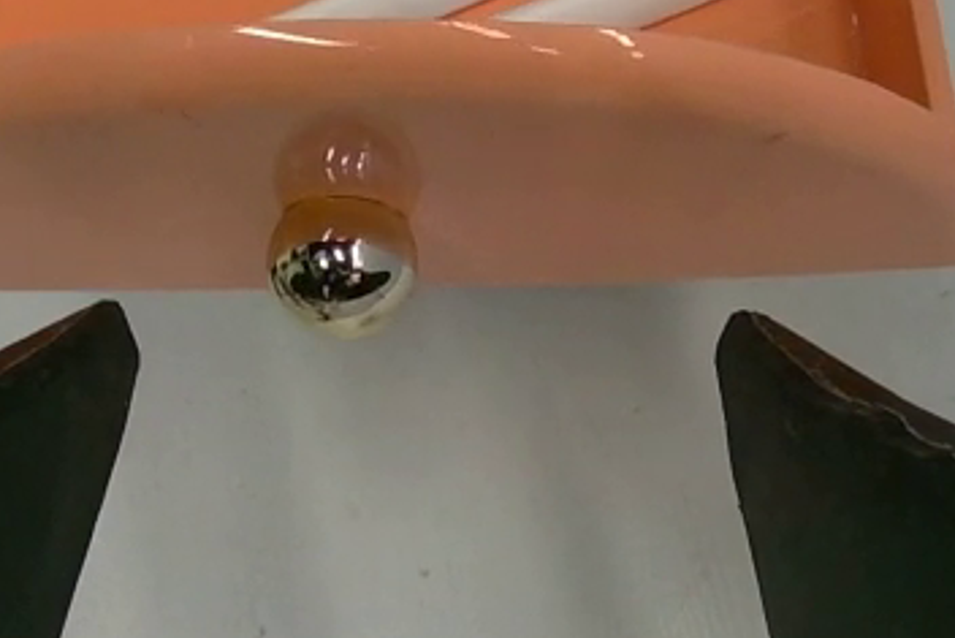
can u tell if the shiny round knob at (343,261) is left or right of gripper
I'd say left.

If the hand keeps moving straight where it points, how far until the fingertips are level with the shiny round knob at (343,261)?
0.011 m or so.

